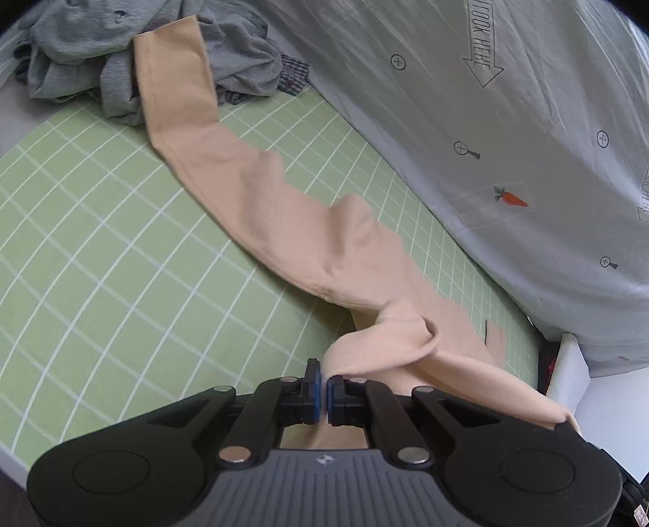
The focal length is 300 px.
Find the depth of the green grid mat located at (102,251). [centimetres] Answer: 21.5
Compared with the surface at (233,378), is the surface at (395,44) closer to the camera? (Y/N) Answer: N
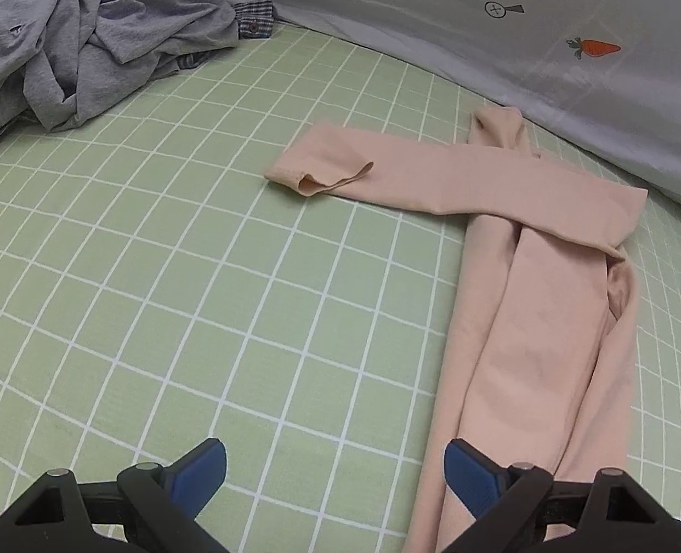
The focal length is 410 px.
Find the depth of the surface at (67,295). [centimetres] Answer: 24.8
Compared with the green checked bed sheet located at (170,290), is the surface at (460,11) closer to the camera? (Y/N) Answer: N
